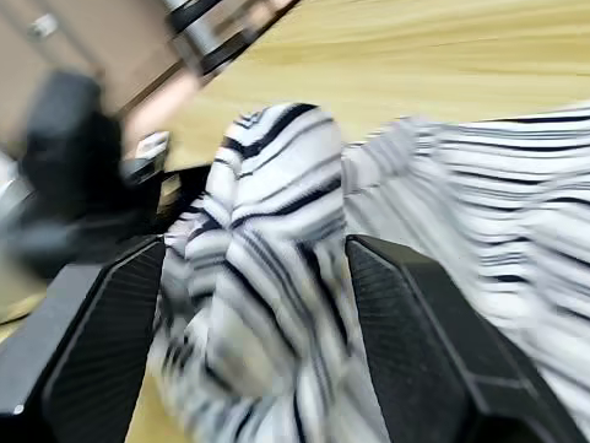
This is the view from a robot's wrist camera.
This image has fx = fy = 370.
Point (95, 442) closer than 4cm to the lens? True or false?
false

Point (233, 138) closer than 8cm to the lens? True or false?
false

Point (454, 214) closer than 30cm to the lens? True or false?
true

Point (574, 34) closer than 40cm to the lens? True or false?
true

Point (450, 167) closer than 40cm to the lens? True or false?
true

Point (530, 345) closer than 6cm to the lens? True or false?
false

